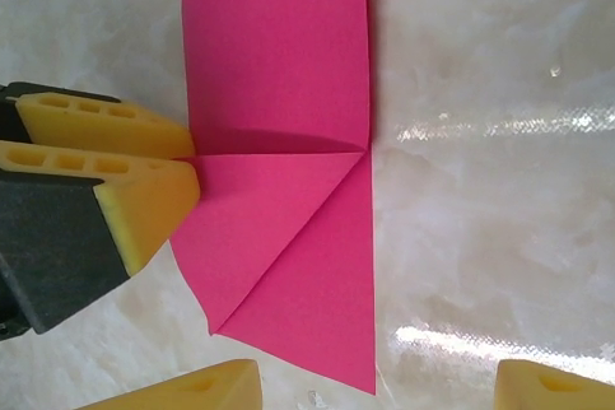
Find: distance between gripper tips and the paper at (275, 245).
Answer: 5 in in a straight line.
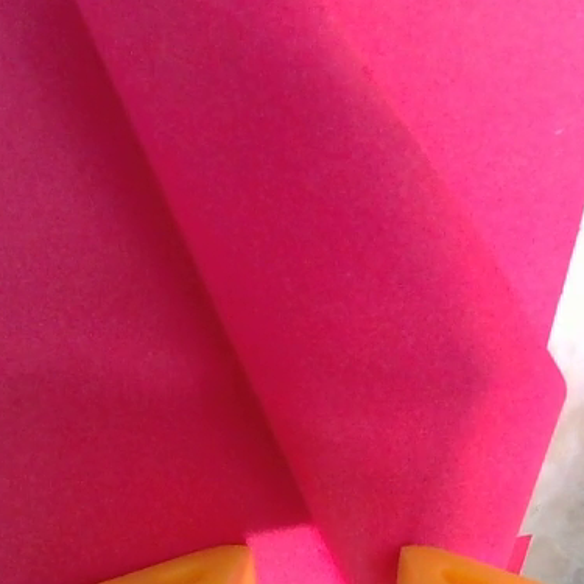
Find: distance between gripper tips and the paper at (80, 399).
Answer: 2 in in a straight line.
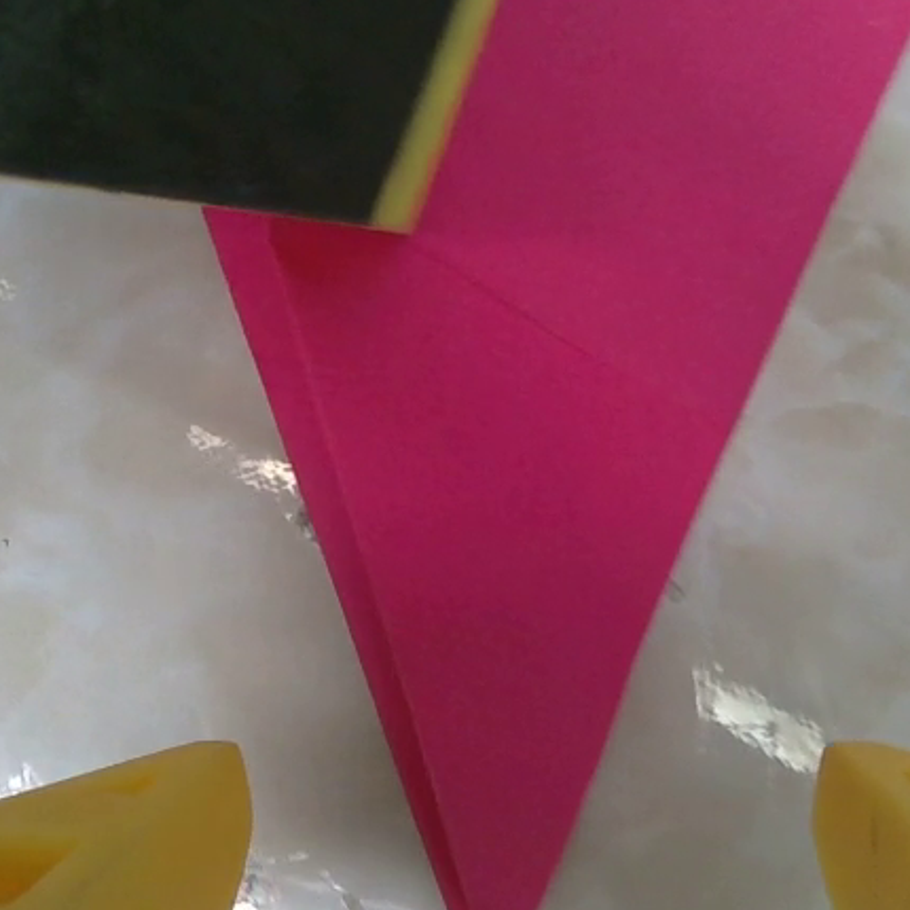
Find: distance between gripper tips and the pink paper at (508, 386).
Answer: 3 in in a straight line.
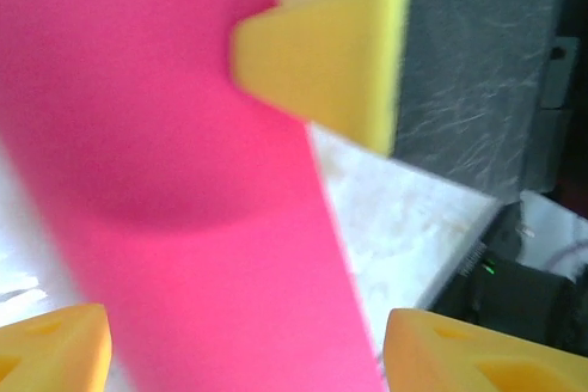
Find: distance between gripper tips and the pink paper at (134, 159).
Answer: 2 in in a straight line.
